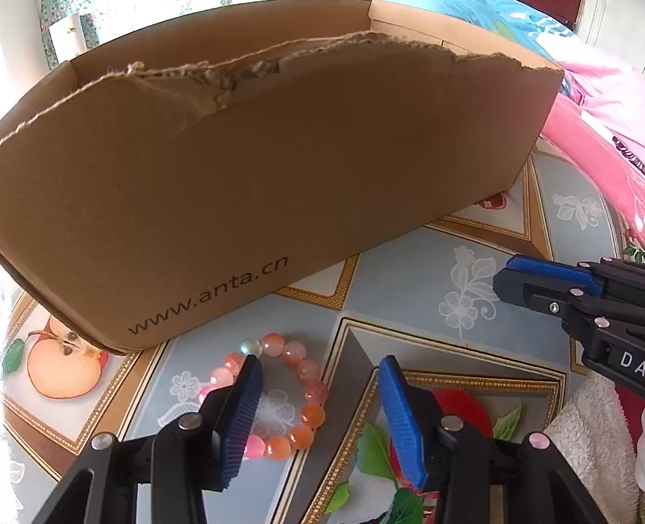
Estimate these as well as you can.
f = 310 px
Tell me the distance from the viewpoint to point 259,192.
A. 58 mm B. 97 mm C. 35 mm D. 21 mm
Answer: B. 97 mm
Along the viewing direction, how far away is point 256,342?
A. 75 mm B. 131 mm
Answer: B. 131 mm
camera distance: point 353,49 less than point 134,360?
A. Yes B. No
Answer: A. Yes
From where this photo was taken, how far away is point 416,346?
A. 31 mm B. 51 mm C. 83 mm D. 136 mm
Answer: D. 136 mm
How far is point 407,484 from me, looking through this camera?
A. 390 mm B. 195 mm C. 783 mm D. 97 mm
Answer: D. 97 mm
